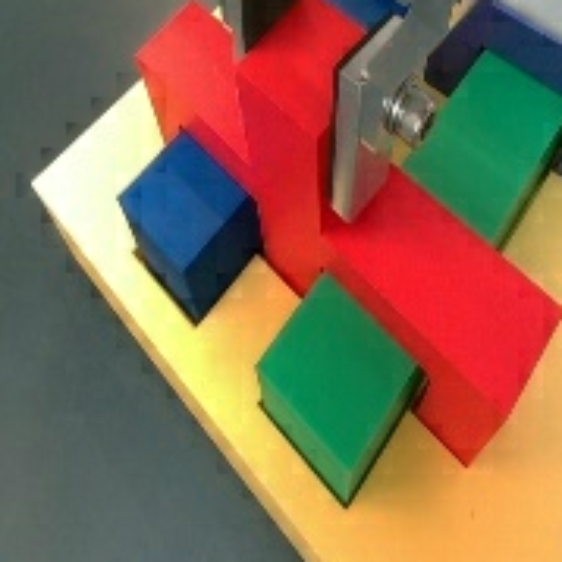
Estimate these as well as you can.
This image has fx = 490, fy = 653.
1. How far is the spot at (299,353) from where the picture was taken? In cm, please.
14.9cm
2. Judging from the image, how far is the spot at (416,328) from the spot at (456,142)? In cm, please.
6.8cm
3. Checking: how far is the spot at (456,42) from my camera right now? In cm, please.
20.2cm
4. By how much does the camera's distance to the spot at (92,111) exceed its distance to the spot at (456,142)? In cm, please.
13.2cm
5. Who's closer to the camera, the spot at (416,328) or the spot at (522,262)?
The spot at (416,328)
